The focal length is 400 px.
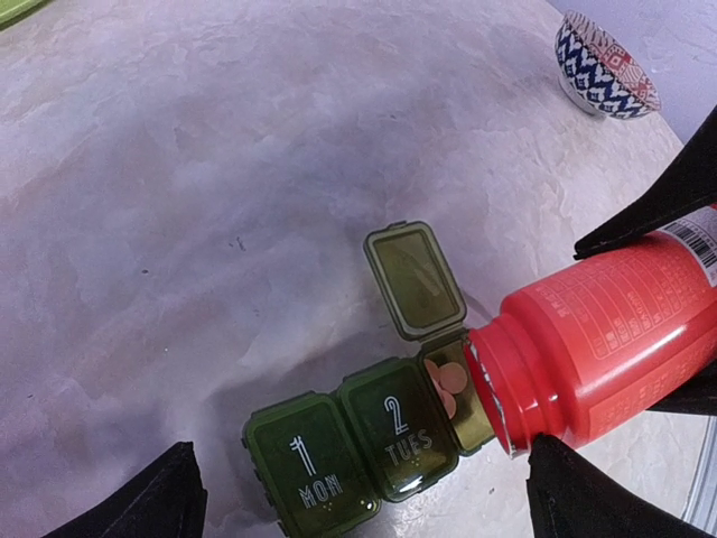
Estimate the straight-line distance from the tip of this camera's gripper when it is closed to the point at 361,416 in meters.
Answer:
0.017

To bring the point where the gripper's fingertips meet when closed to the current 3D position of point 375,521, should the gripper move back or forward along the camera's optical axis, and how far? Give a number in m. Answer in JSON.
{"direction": "forward", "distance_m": 0.024}

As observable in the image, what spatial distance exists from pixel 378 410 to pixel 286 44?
195 mm

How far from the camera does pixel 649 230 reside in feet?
0.321

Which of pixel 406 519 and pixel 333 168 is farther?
pixel 333 168

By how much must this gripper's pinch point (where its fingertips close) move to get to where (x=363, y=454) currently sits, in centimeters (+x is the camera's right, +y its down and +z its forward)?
(0.0, 0.2, 1.0)

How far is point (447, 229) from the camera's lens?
0.179 meters

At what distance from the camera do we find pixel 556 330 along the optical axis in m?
0.088

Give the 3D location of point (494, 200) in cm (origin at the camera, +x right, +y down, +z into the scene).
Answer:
(7.1, -3.7, 19.9)

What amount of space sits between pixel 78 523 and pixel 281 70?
20.5 cm

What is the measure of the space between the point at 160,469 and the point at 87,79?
180 mm

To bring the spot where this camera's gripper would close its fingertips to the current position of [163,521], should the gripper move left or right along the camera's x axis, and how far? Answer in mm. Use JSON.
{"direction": "left", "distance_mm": 47}

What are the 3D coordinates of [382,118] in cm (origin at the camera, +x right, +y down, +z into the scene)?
(1.2, -7.8, 19.5)

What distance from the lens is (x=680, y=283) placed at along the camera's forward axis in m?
0.085

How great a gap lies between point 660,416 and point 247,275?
24.8cm

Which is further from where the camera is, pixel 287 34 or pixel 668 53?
pixel 668 53

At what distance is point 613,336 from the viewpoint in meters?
0.084

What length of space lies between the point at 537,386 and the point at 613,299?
3.0 cm

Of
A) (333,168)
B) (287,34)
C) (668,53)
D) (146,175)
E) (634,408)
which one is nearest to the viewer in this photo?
(634,408)

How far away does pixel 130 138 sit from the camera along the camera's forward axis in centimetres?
14.3

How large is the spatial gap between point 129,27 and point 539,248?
0.851ft

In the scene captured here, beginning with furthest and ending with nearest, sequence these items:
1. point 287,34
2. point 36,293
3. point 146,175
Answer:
point 287,34 > point 146,175 > point 36,293

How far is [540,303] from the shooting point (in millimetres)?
94

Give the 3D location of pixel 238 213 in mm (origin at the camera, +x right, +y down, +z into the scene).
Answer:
(-47, -22, 147)

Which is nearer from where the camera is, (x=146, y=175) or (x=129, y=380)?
(x=129, y=380)

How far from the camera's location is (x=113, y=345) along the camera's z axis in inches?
4.44

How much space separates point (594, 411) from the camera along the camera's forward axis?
0.268 feet
